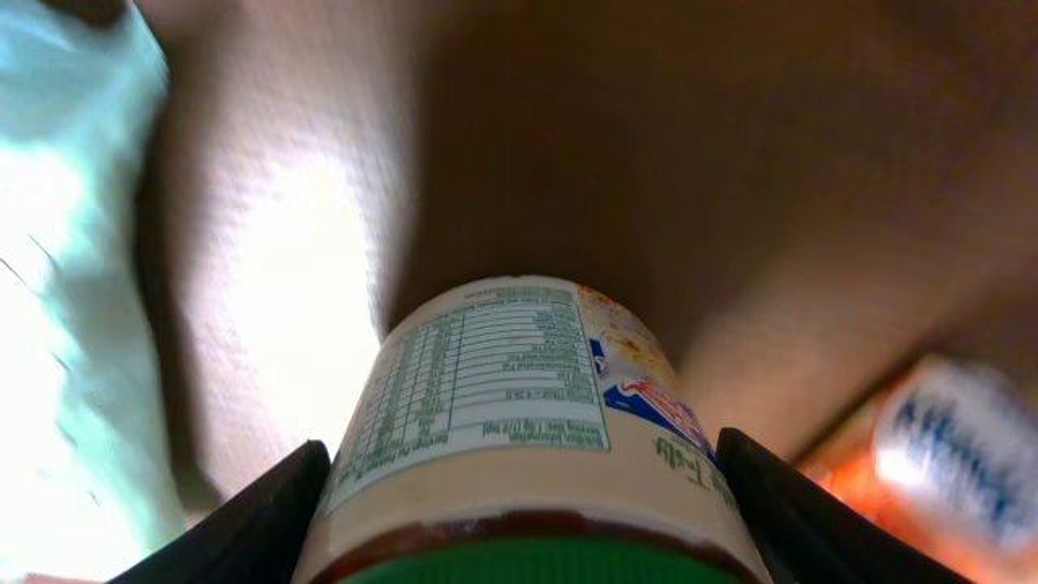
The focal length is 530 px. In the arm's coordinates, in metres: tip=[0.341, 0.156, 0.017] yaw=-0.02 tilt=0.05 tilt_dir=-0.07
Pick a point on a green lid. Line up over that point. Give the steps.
Green lid: pixel (516, 560)
Spot straight below the gripper: (508, 387)
Offset right in the picture ≈ 0.000 m
Offset up in the picture ≈ 0.022 m (measured parallel to the ground, though from here the point appears below the landing spot)
Picture right, in the arm's axes = (cos(yaw), sin(yaw)) = (cos(-0.02), sin(-0.02)) = (1.000, -0.020)
Picture up, in the arm's axes = (-sin(yaw), cos(yaw)) = (0.020, 1.000)
Move = offset right × picture right + offset up × picture up = 0.000 × (1.000, -0.020) + 0.022 × (0.020, 1.000) = (0.000, 0.022) m
New position = tip + move = (0.341, 0.156) + (0.000, 0.022) = (0.341, 0.178) m
Distance to move = √(0.000² + 0.022²) = 0.022 m
Lined up before moving (within 0.02 m)? 0.022 ≥ 0.02, so no
